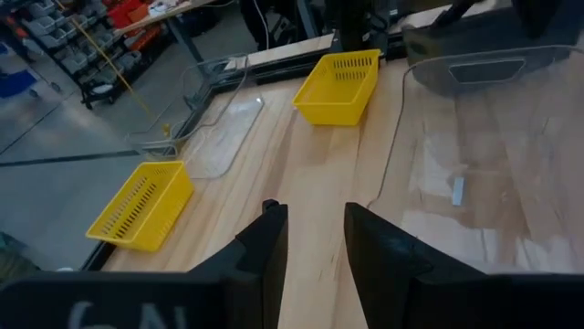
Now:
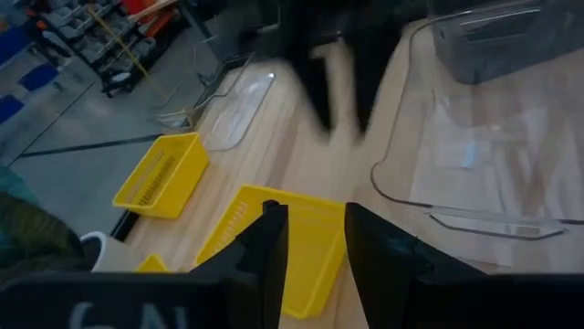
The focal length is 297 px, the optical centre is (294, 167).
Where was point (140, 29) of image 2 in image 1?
[126, 42]
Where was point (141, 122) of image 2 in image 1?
[122, 135]
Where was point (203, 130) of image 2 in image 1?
[187, 157]
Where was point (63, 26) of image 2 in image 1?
[44, 36]
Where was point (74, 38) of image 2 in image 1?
[55, 48]
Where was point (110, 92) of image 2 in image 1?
[91, 104]
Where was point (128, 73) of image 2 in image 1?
[110, 85]
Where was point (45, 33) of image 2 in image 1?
[24, 41]
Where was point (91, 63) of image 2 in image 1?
[72, 73]
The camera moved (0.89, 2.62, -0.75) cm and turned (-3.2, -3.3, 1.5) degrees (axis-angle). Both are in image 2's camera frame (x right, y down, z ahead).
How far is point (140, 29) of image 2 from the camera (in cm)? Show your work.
Same point in image 1: (126, 42)
Lens distortion: small
Without the rotation = (126, 42) rotated by (3.2, 3.3, -1.5) degrees = (141, 30)
Shift in x = 141 - 140 = 1 px, too small to triangulate
Depth by eye ~ 366.8 cm
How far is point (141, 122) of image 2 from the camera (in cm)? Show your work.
Same point in image 1: (122, 135)
Lens distortion: small
Without the rotation = (122, 135) rotated by (3.2, 3.3, -1.5) degrees = (142, 124)
Shift in y = 124 - 122 = 2 px, too small to triangulate
Depth by eye ~ 289.5 cm
